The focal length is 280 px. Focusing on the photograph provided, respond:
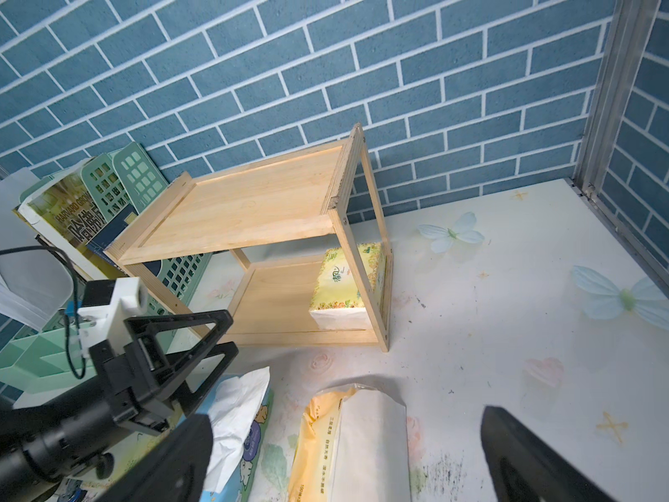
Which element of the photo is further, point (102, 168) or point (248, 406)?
point (102, 168)

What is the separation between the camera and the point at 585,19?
1.299 feet

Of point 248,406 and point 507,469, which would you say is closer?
point 507,469

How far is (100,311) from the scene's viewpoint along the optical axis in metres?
0.261

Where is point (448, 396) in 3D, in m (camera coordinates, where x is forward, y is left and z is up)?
(0.333, -0.138, -0.164)

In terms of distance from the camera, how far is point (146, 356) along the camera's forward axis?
23.9 cm

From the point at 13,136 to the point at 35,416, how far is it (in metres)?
0.683

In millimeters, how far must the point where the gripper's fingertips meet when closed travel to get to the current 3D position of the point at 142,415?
229

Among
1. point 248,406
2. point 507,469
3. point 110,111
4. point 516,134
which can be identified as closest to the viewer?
point 507,469

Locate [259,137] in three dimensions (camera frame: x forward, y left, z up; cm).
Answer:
(55.6, 14.4, 20.3)

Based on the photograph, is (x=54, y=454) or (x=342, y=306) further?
(x=342, y=306)

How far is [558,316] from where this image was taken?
1.175 feet

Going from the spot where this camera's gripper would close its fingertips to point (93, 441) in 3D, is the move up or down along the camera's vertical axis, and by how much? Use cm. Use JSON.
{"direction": "down", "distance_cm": 8.9}

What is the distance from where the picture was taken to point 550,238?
443 millimetres

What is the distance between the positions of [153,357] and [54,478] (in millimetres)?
103

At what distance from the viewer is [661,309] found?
325 mm

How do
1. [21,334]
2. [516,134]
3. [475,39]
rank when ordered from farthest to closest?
[21,334]
[516,134]
[475,39]

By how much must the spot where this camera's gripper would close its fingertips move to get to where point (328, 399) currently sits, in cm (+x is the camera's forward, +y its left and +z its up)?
(23.8, 1.0, -11.2)

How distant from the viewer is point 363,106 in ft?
1.635

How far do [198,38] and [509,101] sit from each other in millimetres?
512

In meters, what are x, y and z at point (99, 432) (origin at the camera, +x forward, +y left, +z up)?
(0.225, 0.189, -0.136)

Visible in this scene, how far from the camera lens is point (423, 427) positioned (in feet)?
1.047

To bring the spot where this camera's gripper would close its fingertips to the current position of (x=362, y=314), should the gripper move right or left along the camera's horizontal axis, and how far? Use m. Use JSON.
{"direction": "right", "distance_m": 0.036}

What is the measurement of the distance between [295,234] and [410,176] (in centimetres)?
37.4

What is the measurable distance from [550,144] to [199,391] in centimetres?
65.3

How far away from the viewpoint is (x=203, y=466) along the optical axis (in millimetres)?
89

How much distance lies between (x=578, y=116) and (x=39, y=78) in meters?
0.946
